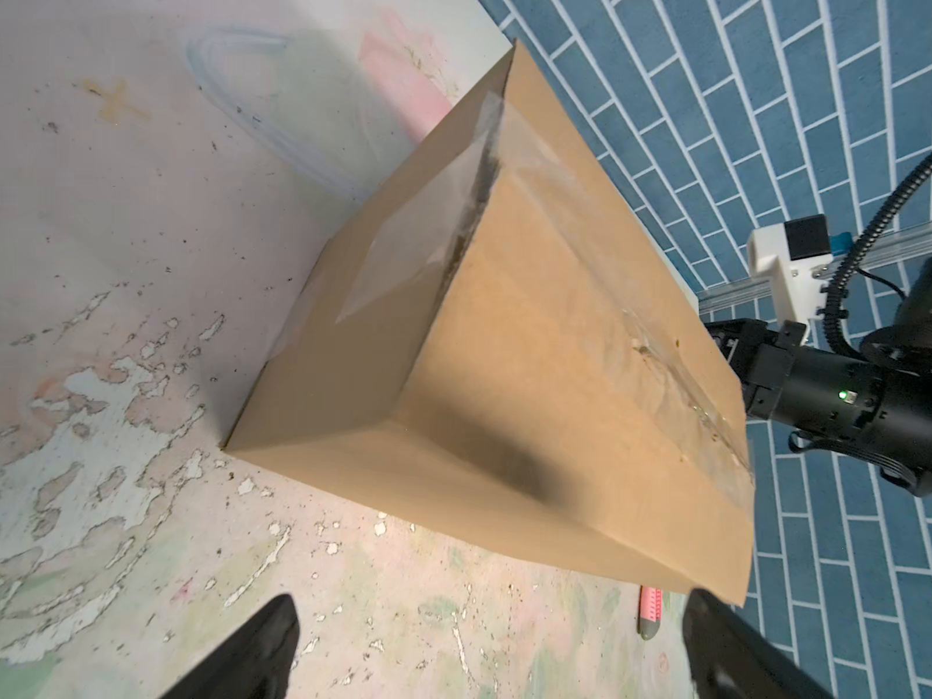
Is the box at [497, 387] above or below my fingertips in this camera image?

Above

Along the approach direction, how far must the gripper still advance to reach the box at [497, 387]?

2.7 centimeters

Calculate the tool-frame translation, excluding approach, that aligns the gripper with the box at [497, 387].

Right by 0.3 centimeters, then up by 4.2 centimeters

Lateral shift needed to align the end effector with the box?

Right by 0.3 centimeters

